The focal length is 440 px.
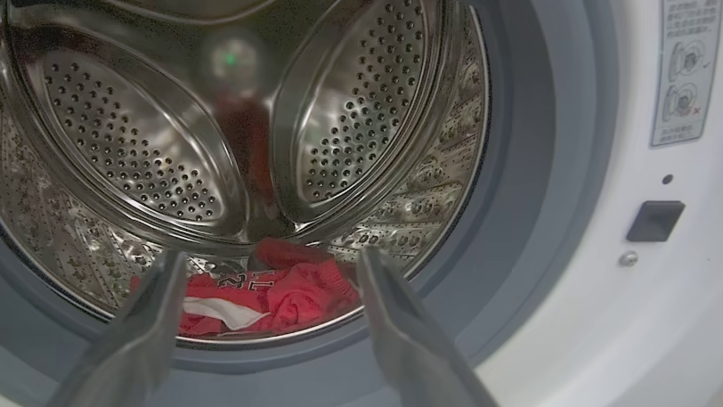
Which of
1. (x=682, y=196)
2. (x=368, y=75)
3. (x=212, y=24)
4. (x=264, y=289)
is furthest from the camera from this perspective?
(x=368, y=75)

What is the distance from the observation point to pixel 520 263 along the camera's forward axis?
0.781 ft

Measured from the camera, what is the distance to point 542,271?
0.24m

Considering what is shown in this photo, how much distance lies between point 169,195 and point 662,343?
54.4 cm

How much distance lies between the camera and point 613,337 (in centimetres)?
27.8

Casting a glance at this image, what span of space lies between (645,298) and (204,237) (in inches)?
20.55

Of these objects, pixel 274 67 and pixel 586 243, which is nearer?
pixel 586 243

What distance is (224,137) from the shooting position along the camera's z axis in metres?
0.55

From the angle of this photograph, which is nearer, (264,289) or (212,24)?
(264,289)

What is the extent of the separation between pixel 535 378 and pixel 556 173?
14.5 centimetres

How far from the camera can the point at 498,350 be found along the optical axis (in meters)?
0.27

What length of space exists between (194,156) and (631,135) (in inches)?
18.97

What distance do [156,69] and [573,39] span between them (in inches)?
17.73

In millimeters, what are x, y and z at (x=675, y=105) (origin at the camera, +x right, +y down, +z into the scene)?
(133, -42, 213)

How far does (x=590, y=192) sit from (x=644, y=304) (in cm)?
9.1

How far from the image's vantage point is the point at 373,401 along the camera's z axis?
266mm

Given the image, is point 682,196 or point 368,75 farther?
point 368,75

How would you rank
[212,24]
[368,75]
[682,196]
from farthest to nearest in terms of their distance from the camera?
[368,75]
[212,24]
[682,196]

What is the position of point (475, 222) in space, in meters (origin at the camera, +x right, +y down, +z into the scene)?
(0.068, 0.012, 0.282)

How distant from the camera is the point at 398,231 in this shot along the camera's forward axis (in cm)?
56.1

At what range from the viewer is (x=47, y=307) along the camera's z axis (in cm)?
25.4

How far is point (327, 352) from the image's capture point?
31.6 centimetres

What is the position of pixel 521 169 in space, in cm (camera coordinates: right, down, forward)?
(7.9, -1.7, 24.1)
